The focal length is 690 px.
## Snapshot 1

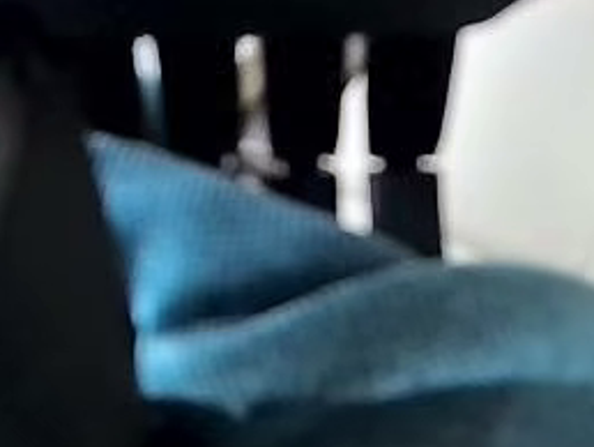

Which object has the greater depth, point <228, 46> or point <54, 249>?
Point <228, 46>
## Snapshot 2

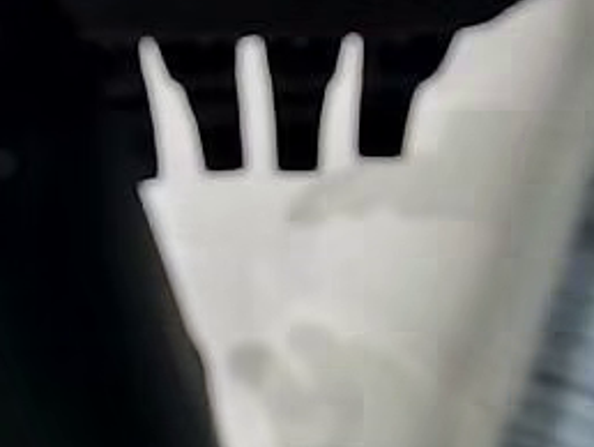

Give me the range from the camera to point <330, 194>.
28.7 cm
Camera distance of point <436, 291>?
30.5 cm
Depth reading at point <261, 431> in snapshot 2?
27.3 cm
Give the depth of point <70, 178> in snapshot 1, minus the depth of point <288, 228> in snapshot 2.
-21.4 cm
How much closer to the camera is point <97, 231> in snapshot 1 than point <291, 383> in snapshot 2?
19.9 cm
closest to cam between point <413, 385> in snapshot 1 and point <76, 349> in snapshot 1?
Point <76, 349> in snapshot 1
